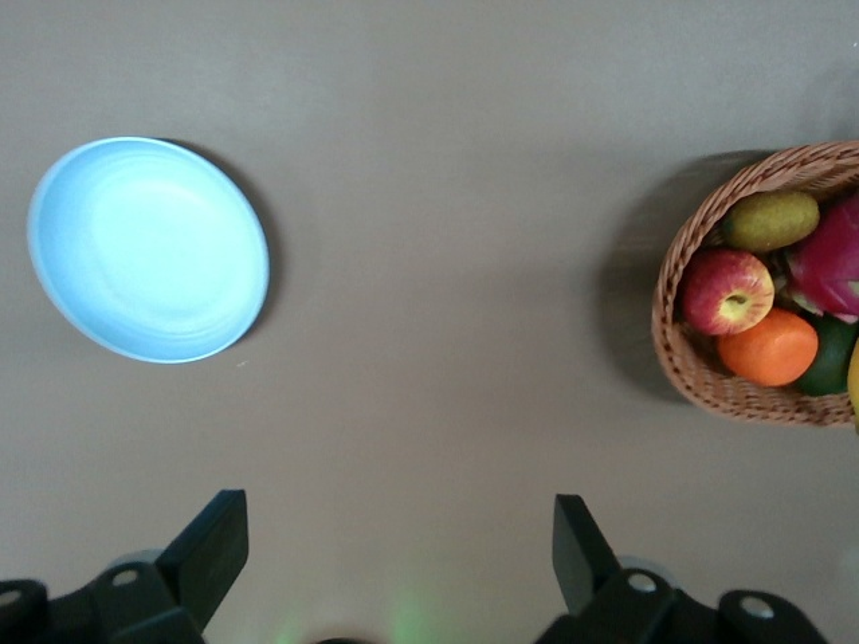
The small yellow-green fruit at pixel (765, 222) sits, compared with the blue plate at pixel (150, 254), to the right in the photo.
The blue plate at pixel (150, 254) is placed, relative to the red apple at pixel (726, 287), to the left in this shot.
